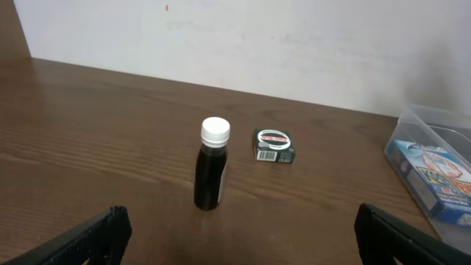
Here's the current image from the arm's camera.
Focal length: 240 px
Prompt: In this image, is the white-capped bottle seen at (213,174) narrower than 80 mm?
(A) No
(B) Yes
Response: (B) Yes

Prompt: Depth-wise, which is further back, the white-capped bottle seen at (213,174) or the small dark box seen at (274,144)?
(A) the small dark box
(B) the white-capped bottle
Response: (A) the small dark box

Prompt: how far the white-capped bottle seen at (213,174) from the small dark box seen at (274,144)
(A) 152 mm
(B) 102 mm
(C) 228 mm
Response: (A) 152 mm

